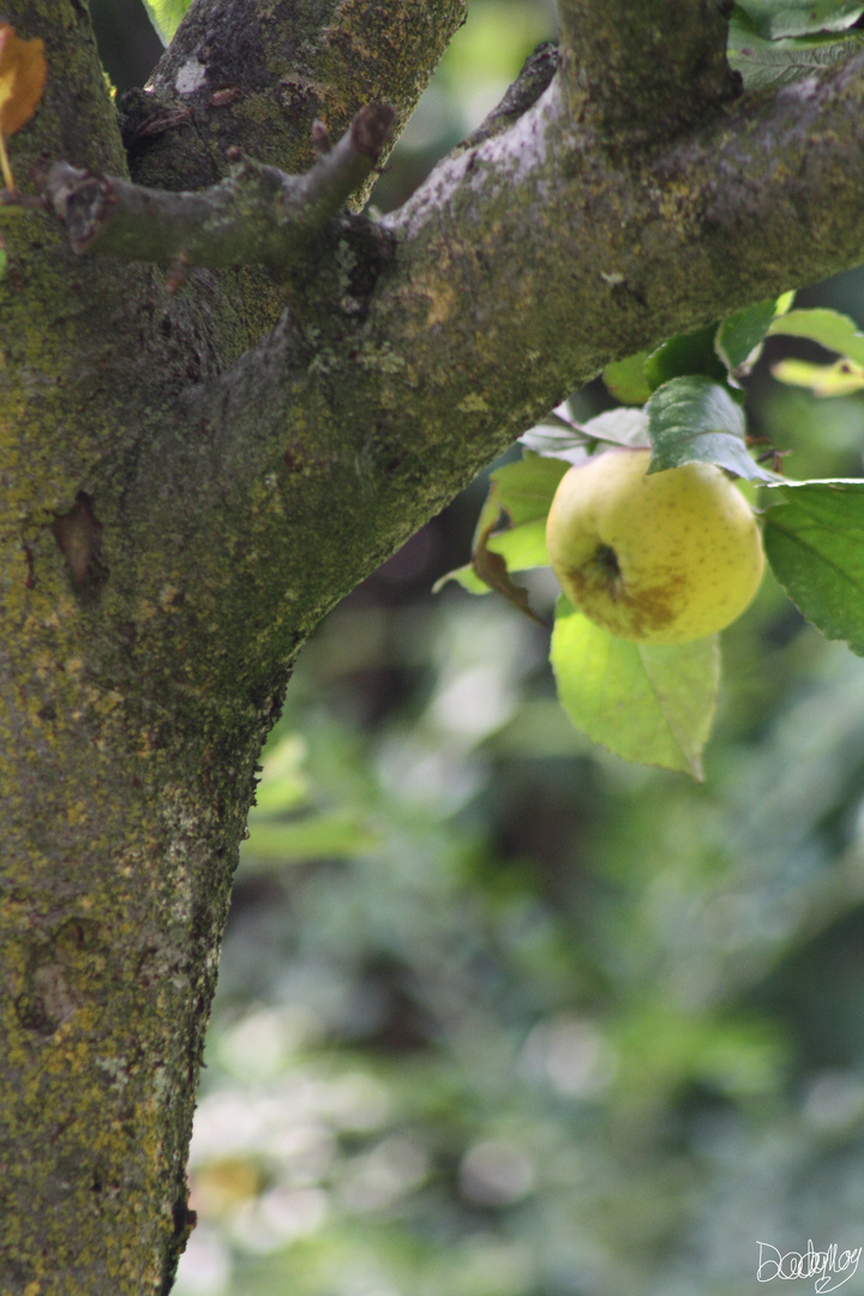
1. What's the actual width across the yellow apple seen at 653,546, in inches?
roughly 2.6 inches
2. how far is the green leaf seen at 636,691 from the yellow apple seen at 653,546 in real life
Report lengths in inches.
roughly 2.9 inches
